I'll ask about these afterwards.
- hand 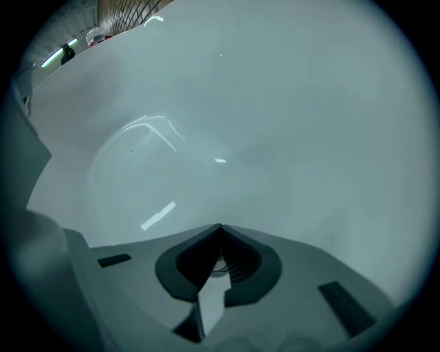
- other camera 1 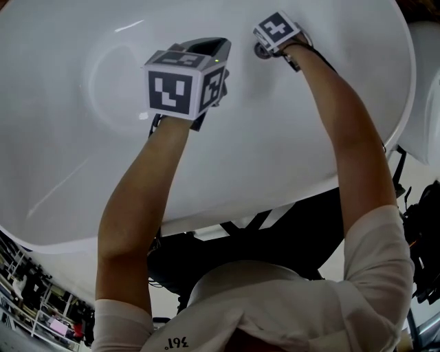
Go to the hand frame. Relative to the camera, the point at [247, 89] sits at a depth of 15.3 cm.
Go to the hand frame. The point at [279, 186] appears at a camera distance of 17.4 cm.
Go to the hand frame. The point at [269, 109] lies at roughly 14.5 cm from the camera.
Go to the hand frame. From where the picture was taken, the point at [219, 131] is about 23.7 cm away.
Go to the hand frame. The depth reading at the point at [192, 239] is 7.3 cm.
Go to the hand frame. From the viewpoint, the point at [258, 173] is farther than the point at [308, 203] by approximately 6.2 cm.
